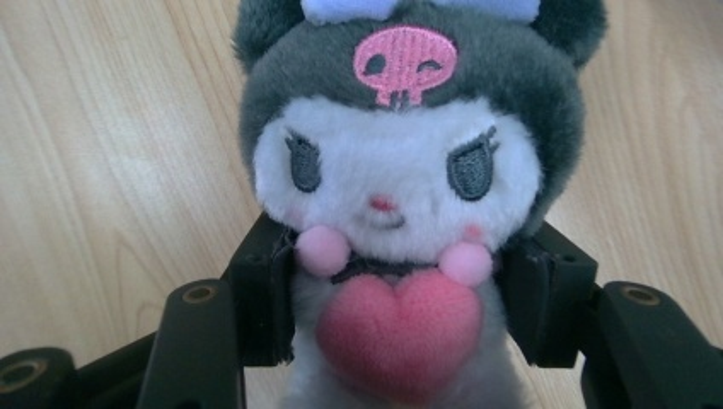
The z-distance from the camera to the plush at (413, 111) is six centimetres.
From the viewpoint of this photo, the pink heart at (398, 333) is six centimetres away.
